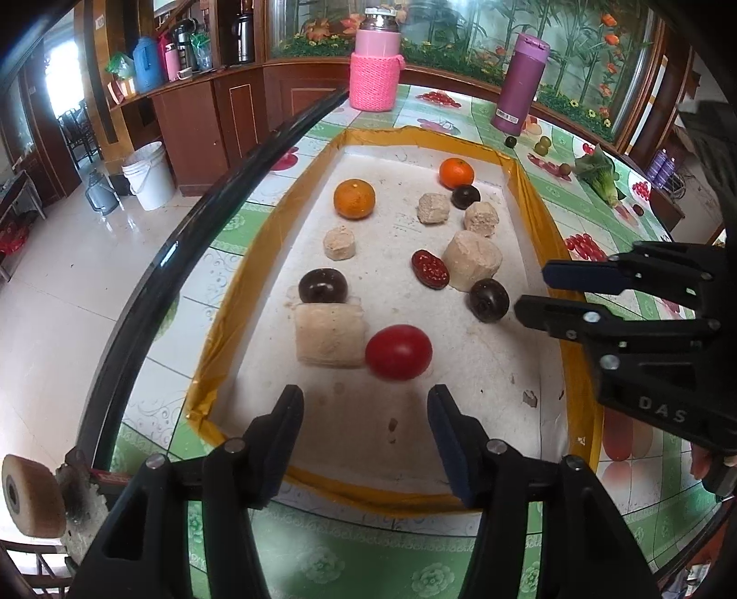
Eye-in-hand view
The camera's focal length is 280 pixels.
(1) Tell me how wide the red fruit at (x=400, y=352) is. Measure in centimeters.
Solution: To grasp the red fruit at (x=400, y=352), the gripper must open about 3.3 cm.
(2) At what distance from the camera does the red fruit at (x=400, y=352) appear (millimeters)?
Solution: The red fruit at (x=400, y=352) appears at a camera distance of 130 mm.
